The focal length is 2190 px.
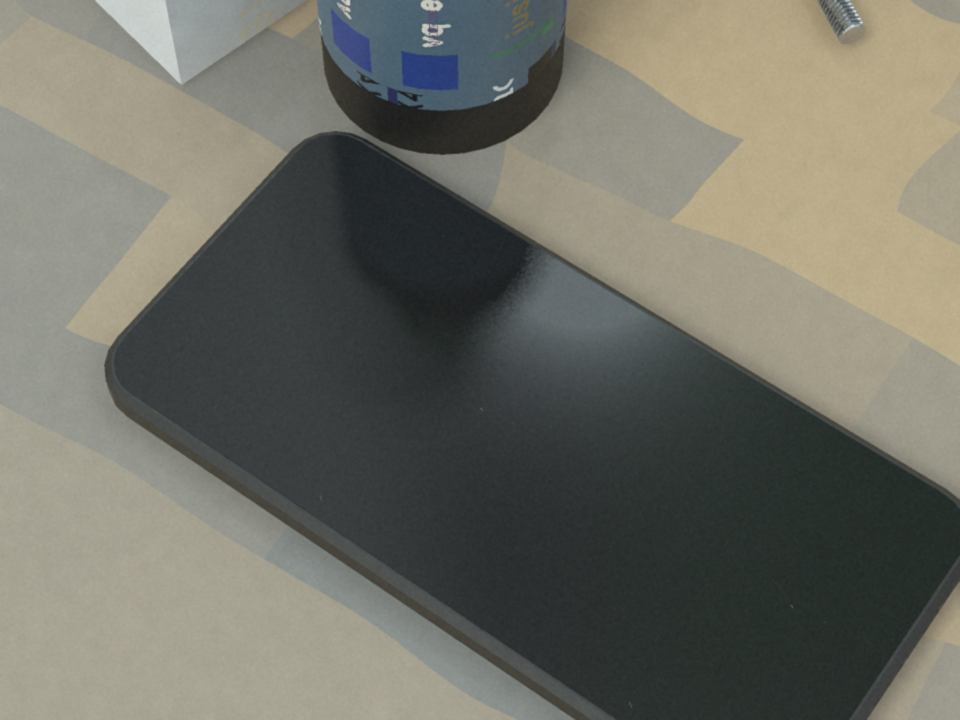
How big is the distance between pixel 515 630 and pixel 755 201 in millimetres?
106

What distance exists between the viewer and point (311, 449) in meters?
0.39

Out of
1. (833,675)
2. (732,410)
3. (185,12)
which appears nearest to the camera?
(833,675)

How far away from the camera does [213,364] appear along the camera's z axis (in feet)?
1.32

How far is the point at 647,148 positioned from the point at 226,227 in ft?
0.28

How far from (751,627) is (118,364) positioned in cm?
12.5

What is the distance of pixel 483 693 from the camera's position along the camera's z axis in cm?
38.0

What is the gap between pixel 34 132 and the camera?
0.44 meters

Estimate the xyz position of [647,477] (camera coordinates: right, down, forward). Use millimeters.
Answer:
(30, 21, 391)

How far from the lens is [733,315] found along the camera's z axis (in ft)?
1.37

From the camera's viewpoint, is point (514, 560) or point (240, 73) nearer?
point (514, 560)

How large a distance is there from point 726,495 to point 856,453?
0.03 meters

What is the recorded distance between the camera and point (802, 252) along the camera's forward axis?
0.42 m

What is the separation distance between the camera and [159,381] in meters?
0.40

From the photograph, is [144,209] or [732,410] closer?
[732,410]

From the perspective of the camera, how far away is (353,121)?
44.0cm

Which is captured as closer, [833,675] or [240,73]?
[833,675]

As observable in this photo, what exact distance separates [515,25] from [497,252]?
0.140 feet

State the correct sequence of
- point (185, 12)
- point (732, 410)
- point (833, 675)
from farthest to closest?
point (185, 12)
point (732, 410)
point (833, 675)

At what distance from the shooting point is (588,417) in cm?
39.7

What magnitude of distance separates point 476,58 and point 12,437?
4.39 inches

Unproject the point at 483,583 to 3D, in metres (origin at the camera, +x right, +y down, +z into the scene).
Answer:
(0.001, 0.039, 0.381)

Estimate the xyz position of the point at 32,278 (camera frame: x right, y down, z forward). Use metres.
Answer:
(-0.086, -0.016, 0.422)
